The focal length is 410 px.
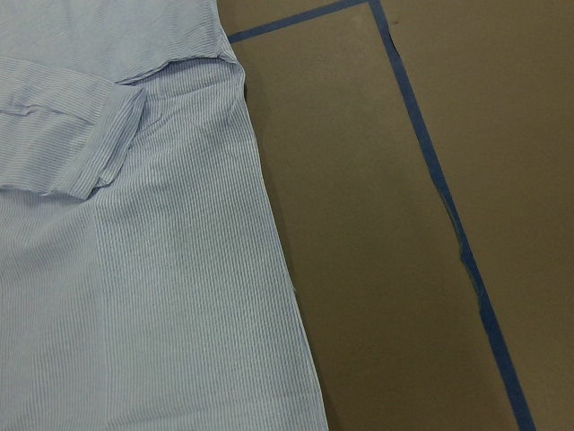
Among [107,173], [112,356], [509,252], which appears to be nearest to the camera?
[509,252]

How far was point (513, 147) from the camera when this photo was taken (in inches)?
12.68

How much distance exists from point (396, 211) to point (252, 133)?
0.140m

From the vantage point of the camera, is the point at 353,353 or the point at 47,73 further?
the point at 47,73

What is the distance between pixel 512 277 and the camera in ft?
0.968

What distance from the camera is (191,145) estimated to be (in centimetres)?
36.3

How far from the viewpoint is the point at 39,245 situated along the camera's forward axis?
355mm

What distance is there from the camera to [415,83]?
1.157ft

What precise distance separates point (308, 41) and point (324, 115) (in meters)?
0.079

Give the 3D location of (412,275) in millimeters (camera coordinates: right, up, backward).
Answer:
(92, -45, -308)

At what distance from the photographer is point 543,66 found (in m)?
0.338

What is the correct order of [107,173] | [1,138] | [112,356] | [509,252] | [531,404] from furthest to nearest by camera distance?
[1,138], [107,173], [112,356], [509,252], [531,404]

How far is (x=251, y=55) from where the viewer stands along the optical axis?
15.37 inches

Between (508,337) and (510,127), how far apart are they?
0.161 metres

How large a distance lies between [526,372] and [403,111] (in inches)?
8.40

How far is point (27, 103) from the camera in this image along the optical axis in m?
0.405

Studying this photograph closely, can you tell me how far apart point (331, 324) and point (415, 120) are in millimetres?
178

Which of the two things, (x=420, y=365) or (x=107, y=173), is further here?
(x=107, y=173)

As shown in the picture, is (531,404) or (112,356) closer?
(531,404)

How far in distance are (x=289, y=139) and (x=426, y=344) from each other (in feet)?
0.639

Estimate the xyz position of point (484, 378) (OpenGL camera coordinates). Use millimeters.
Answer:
(133, -111, -280)

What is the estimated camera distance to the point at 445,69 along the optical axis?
35.2 centimetres

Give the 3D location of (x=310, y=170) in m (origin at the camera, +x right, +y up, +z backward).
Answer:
(0.019, 0.037, -0.346)
